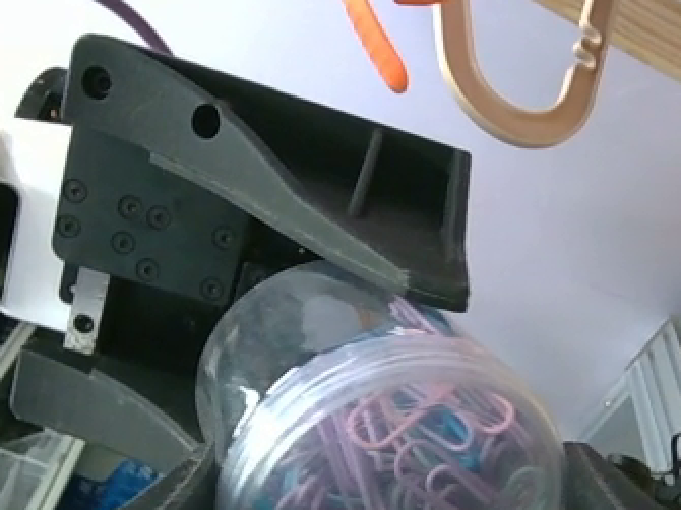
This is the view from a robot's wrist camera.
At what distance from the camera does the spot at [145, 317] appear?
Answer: about 24.0 cm
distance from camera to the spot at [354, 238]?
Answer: about 15.5 cm
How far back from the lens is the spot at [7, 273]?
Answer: about 24.6 cm
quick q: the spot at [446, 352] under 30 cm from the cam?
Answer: yes
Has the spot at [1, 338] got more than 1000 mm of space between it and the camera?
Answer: yes
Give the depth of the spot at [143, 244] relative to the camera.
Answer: about 22.4 cm
